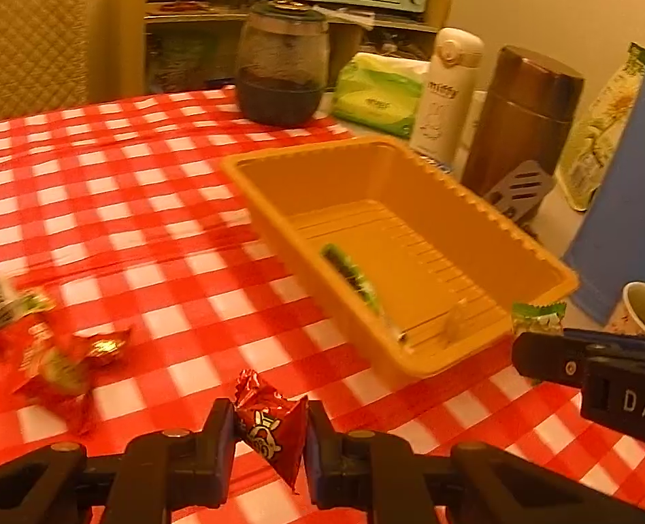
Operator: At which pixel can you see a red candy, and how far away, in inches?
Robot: 267,424, 5.5 in
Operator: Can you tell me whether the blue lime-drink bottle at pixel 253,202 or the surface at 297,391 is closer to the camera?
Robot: Blue lime-drink bottle not visible.
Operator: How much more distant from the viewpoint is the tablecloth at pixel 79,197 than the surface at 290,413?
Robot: 13.4 in.
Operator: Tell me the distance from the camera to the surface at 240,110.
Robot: 27.2 in.
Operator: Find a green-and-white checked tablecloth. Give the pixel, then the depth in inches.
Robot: Green-and-white checked tablecloth not visible.
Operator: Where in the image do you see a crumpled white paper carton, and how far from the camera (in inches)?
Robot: No crumpled white paper carton visible.
